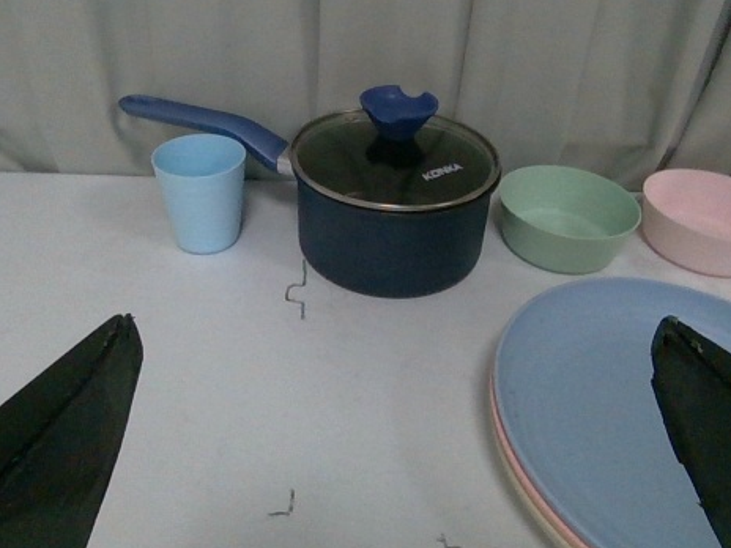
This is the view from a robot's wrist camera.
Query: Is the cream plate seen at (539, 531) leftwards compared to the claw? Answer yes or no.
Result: No
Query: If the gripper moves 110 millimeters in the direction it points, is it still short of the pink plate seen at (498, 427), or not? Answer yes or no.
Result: Yes
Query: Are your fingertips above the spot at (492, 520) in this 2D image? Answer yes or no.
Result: Yes
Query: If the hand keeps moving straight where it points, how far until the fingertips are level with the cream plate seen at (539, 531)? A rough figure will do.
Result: 120 millimeters
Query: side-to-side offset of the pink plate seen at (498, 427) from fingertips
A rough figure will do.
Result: 93 millimeters right
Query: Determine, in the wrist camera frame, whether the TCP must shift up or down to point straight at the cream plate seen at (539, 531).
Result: Down
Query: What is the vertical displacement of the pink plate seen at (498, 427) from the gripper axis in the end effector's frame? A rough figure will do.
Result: 237 millimeters down
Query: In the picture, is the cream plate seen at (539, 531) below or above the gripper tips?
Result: Below
